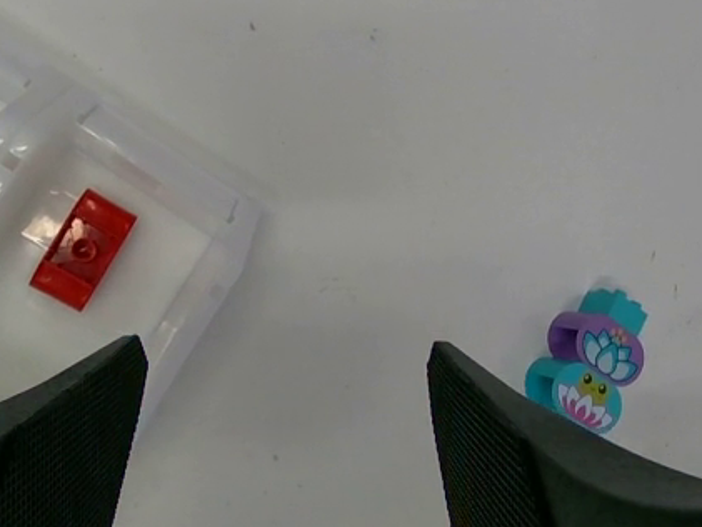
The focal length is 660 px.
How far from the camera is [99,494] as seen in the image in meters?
0.118

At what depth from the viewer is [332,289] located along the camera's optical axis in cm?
42.2

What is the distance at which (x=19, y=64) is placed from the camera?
0.317 metres

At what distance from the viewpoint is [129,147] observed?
1.105 feet

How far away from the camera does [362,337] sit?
1.409ft

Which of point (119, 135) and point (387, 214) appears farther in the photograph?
point (387, 214)

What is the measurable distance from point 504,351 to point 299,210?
179mm

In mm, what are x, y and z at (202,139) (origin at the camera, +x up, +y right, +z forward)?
(75, -90, 391)

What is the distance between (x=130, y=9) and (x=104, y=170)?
0.318ft

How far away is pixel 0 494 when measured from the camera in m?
0.080

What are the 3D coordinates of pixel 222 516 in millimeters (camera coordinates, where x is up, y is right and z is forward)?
(-155, -79, 394)

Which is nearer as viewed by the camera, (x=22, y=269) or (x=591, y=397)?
(x=22, y=269)

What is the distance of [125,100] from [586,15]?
34.2 cm

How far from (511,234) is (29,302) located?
0.319 meters

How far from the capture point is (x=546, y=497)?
7.8cm

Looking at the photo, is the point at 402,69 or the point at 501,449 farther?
the point at 402,69

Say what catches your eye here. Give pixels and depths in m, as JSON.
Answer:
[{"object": "red brick", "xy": [85, 249], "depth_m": 0.345}]

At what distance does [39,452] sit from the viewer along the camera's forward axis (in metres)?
0.092
